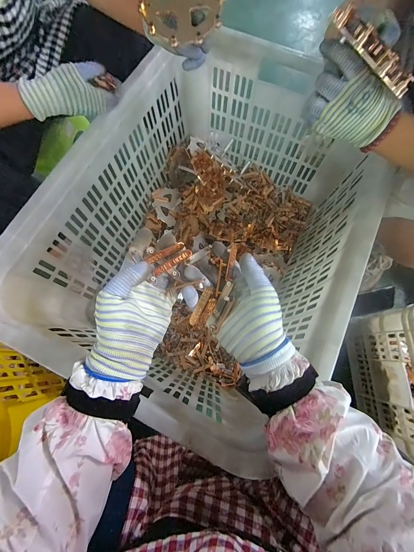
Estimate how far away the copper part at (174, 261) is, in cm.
32.5
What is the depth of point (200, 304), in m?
0.327
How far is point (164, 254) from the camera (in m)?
0.321
